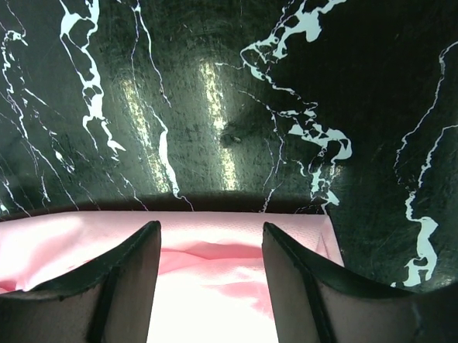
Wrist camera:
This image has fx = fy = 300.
tool tip to the pink cloth @ (x=211, y=292) along axis: 1 cm
